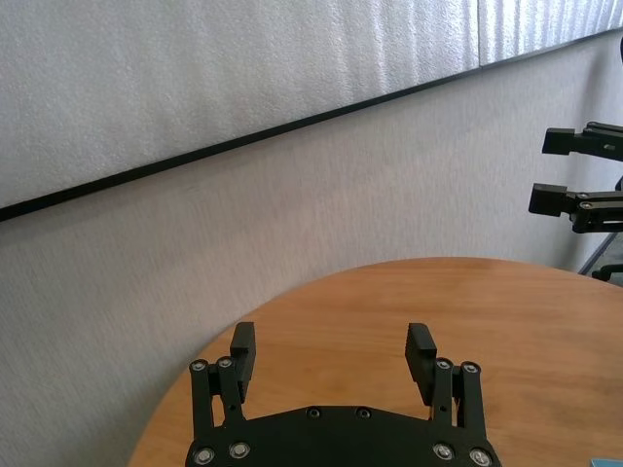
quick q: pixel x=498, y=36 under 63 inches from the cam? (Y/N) Y
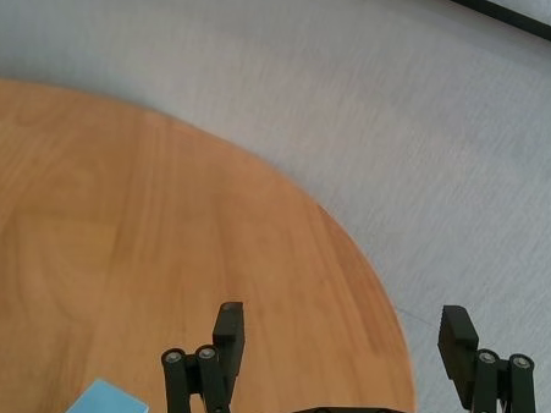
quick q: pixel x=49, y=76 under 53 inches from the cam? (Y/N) Y
